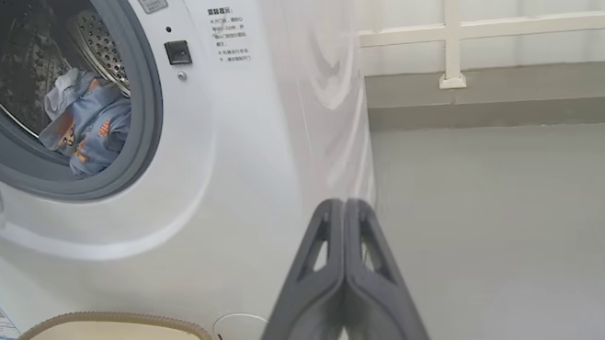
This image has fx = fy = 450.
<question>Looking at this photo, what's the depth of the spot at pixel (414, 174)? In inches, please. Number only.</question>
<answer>41.9</answer>
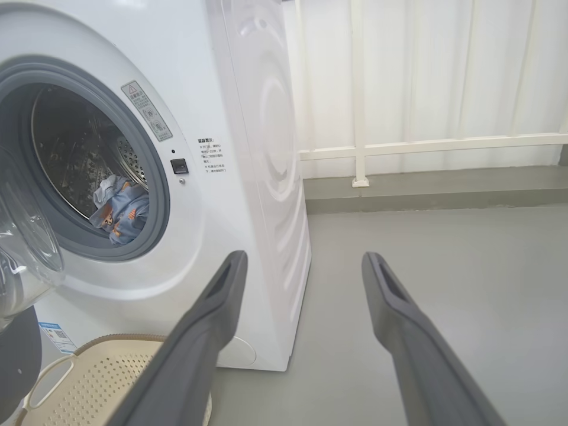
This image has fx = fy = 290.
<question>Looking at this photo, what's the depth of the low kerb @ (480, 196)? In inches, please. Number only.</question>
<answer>44.1</answer>
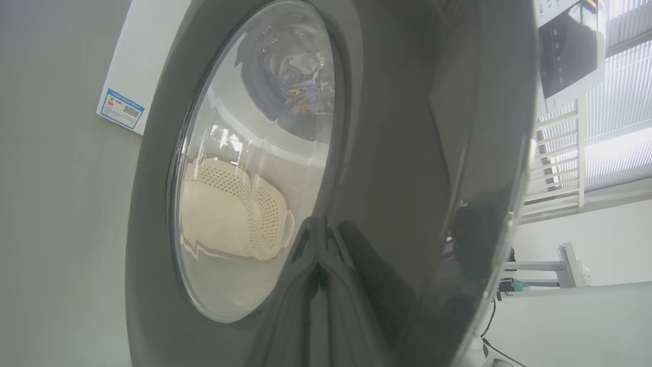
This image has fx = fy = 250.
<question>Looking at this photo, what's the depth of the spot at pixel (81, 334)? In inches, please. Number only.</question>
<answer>16.9</answer>
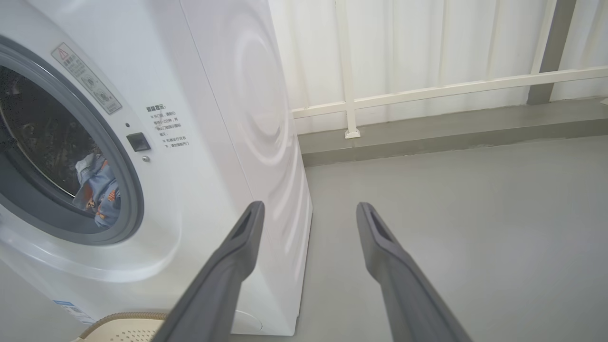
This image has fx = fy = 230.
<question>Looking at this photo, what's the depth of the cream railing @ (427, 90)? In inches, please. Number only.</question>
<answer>41.7</answer>
